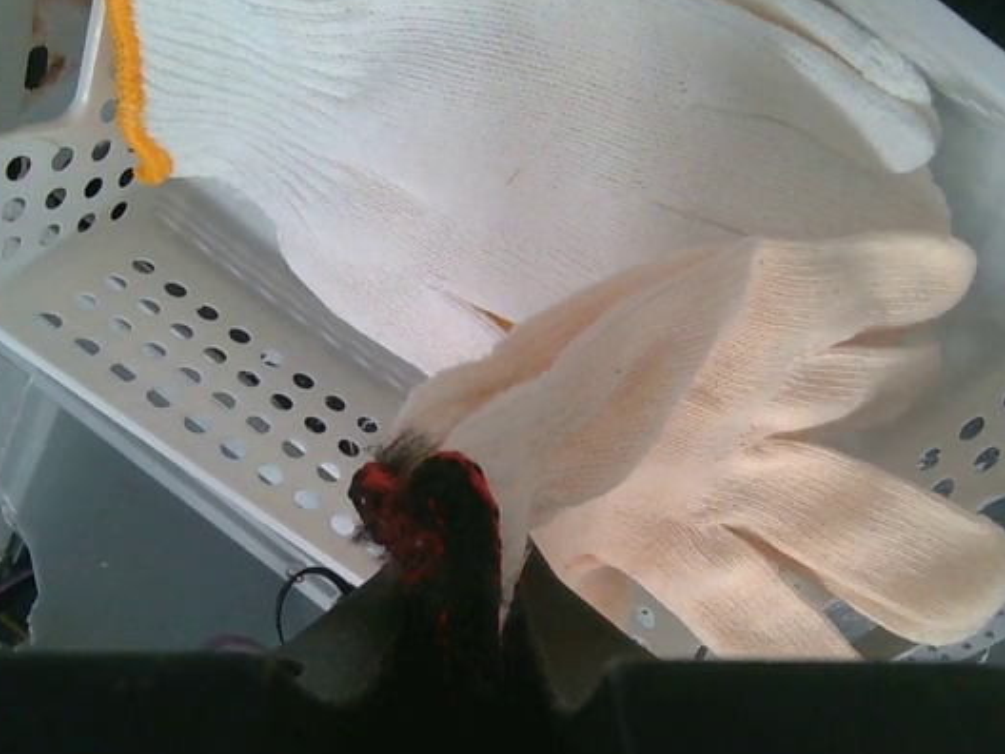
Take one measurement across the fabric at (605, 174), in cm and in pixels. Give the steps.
Actual span ≈ 22.5 cm
Edge pixels: (141, 174), (927, 174)
Apparent span = 927 - 141 = 786 px
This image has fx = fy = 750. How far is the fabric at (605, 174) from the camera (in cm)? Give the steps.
Distance = focal length * actual span / apparent span = 750 * 22.5 / 786 = 21.5 cm
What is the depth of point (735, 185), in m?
0.19
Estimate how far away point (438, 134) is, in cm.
20.6
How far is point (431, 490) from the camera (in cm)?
11.3
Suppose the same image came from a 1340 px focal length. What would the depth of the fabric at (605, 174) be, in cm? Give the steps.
Distance = focal length * actual span / apparent span = 1340 * 22.5 / 786 = 38.4 cm
